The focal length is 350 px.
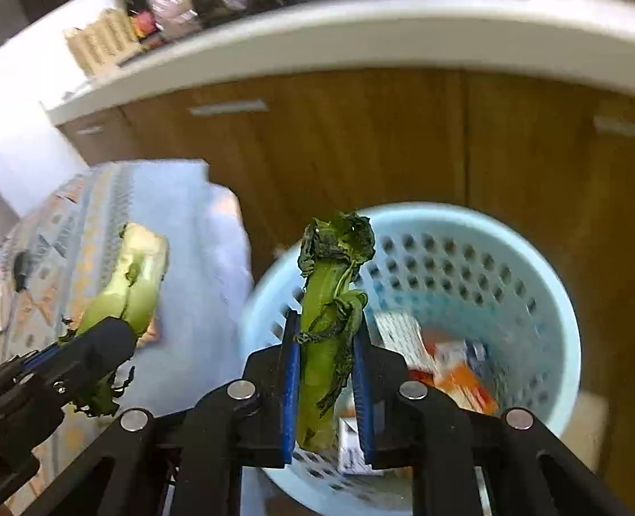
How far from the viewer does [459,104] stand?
0.29 metres

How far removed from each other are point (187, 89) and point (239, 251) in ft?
0.94

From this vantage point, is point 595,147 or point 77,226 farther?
point 77,226

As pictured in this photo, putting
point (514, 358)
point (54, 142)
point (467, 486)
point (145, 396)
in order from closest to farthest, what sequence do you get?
point (467, 486)
point (145, 396)
point (514, 358)
point (54, 142)

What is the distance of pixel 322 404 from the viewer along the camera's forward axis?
4.20 inches

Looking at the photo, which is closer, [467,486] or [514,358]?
[467,486]

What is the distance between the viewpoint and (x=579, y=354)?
0.615 feet

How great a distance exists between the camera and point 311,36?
28.3 centimetres

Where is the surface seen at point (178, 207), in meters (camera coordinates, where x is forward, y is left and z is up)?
(0.322, 0.137, 0.048)

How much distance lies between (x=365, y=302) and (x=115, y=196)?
38.7 cm

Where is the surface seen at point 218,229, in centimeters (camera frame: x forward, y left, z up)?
(30.3, 8.9, 2.5)

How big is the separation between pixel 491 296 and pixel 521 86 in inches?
8.03

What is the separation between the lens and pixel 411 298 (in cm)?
39.7

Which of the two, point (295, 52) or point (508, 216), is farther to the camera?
point (508, 216)

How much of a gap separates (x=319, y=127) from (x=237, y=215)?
0.496 ft

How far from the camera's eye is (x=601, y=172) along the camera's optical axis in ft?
0.83

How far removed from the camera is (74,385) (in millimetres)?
94

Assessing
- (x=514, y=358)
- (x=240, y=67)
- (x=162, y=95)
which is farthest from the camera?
(x=162, y=95)

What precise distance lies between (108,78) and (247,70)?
1.199 ft

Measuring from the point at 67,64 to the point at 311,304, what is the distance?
105.6 centimetres

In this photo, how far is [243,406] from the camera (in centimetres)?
7.4

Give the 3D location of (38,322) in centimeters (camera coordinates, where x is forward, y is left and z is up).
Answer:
(29.1, 31.2, -7.7)

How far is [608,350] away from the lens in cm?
45.2
